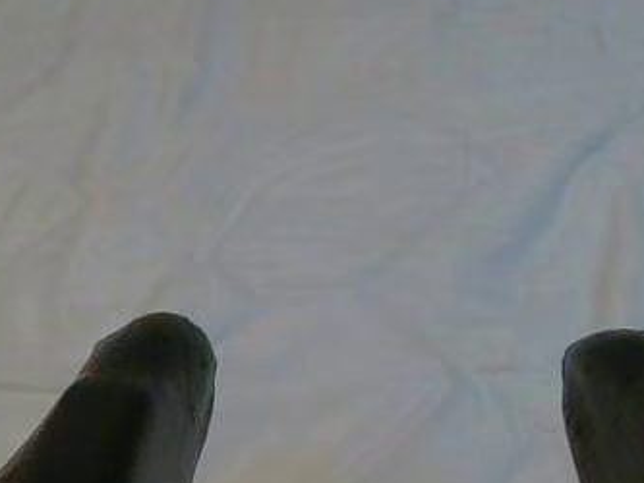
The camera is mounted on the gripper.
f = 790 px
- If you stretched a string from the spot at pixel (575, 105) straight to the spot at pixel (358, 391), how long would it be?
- 179 millimetres.
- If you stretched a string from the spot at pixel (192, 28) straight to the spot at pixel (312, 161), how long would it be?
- 184 millimetres.
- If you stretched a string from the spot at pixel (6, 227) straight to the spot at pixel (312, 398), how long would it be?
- 186 millimetres.
